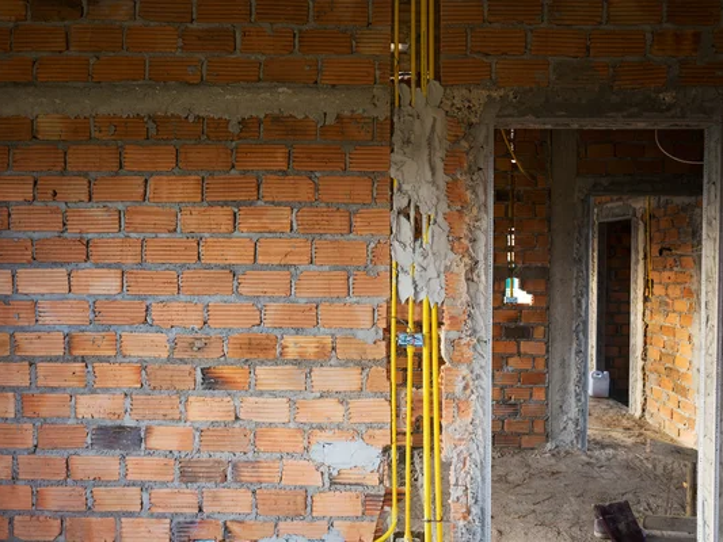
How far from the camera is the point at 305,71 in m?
2.03

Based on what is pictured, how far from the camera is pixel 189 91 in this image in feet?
6.65

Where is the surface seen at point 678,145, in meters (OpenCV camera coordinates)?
(2.07, -0.82, 3.77)

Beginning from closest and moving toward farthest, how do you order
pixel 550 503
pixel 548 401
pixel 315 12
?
pixel 315 12 < pixel 550 503 < pixel 548 401

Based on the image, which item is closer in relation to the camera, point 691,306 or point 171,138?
point 171,138

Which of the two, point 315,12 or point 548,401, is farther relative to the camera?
point 548,401

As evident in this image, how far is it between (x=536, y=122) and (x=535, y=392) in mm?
2358

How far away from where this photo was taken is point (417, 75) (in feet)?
6.67

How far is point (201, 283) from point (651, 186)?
3117 millimetres

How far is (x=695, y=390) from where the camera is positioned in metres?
4.37

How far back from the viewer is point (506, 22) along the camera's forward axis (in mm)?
2029

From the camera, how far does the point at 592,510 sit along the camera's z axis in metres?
2.95

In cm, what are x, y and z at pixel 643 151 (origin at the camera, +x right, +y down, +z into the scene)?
(187, -79, 382)

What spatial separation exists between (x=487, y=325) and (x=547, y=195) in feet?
7.00

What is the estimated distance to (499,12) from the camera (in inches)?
79.9

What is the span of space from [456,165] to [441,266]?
358mm

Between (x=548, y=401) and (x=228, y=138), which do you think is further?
(x=548, y=401)

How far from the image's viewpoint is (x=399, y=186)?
2.04 m

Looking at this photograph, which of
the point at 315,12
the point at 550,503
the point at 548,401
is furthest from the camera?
the point at 548,401

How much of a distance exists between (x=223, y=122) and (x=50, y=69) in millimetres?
646

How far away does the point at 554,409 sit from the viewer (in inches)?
153

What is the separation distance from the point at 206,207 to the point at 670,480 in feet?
10.2

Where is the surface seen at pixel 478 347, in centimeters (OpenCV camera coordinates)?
(41, 27, 205)
